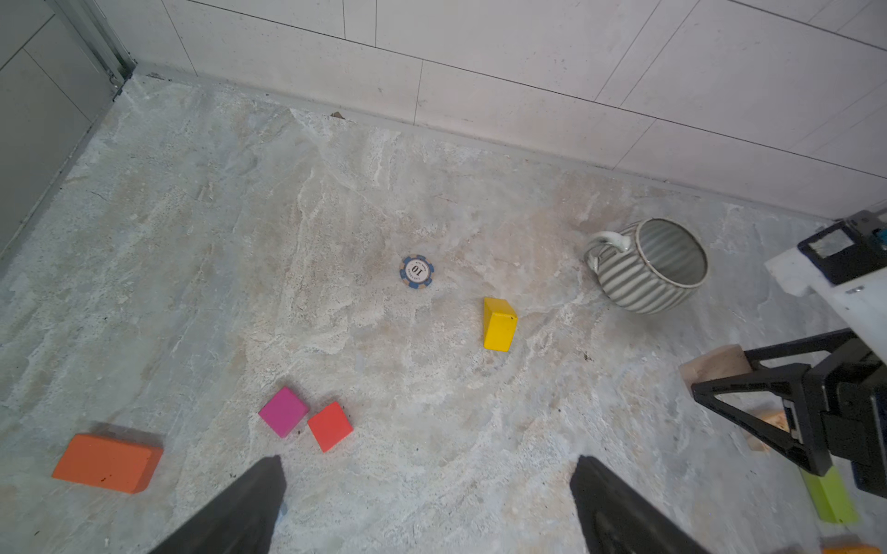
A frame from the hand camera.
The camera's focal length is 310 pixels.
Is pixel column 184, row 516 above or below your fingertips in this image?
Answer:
In the image, pixel column 184, row 516 is below the fingertips.
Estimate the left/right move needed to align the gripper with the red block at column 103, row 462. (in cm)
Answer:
About 25.2 cm left.
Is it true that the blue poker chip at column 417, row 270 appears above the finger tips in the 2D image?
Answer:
Yes.
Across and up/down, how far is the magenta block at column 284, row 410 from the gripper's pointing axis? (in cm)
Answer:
Move the gripper 12.4 cm left and 12.1 cm down.
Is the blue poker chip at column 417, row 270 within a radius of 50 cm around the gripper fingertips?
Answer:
Yes.
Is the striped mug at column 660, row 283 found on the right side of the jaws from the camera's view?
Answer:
Yes.
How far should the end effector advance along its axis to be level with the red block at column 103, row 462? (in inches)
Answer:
The red block at column 103, row 462: 4.1 in.
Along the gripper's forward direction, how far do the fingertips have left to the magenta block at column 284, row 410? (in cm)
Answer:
Close to 14.4 cm.
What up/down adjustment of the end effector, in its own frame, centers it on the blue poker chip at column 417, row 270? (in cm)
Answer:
Move 5.0 cm down.
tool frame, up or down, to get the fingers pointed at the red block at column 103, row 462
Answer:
In gripper coordinates, pointing straight at the red block at column 103, row 462 requires the gripper to move down.
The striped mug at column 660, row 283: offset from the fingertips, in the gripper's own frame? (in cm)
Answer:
In the end effector's own frame, reaching the striped mug at column 660, row 283 takes a move of 24.8 cm right, 4.8 cm down and 23.1 cm forward.
